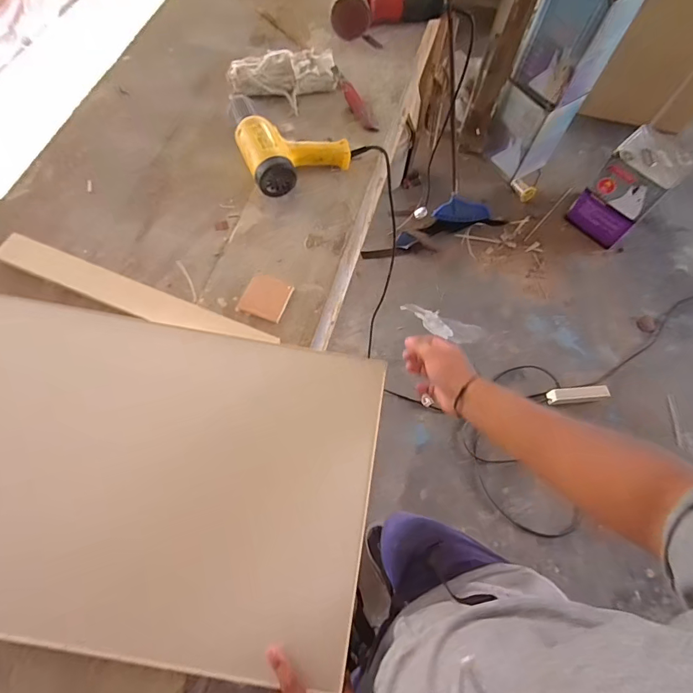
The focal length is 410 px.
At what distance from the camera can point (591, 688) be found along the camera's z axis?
0.199m

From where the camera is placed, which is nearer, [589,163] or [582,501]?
[582,501]

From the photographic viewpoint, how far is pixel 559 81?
147.4 cm

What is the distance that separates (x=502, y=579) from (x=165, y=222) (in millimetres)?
767

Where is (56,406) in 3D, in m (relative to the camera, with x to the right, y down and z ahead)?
(-0.350, 0.072, 0.496)

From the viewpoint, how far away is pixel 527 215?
1.816 metres

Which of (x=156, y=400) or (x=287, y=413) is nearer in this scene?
(x=156, y=400)

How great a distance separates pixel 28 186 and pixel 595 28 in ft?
5.449

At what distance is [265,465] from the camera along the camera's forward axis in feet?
1.879

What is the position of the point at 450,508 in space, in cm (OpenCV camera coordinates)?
(33.4, 52.1, 132.4)

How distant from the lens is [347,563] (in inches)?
21.77

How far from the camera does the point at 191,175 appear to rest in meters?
0.769

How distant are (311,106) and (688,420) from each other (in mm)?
1639

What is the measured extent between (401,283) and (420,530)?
110.4 centimetres

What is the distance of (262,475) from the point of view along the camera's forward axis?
56.6 centimetres

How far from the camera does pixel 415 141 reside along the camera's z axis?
1.658 metres

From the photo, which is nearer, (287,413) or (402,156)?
(287,413)

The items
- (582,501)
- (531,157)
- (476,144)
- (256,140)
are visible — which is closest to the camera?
(582,501)

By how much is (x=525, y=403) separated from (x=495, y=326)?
1.243 meters

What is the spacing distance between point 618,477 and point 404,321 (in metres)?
1.197

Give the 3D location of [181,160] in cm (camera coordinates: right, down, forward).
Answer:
(-31.3, -35.3, 78.0)

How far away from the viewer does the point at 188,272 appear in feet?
2.261

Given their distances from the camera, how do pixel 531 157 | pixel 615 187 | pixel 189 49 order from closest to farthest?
pixel 189 49 < pixel 615 187 < pixel 531 157
